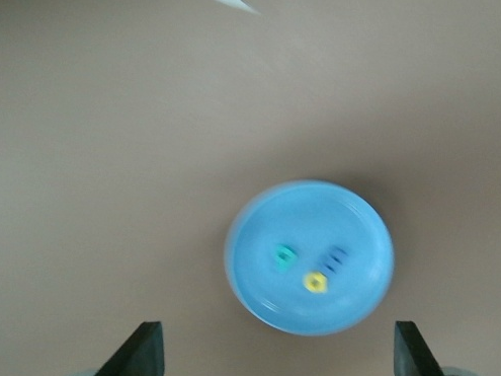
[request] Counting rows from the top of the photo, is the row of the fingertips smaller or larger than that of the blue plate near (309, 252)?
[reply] Larger.
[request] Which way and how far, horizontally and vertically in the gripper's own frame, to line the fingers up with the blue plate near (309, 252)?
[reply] Right: 0.015 metres, down: 0.055 metres.
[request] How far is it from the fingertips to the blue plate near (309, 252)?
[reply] 0.329 metres.
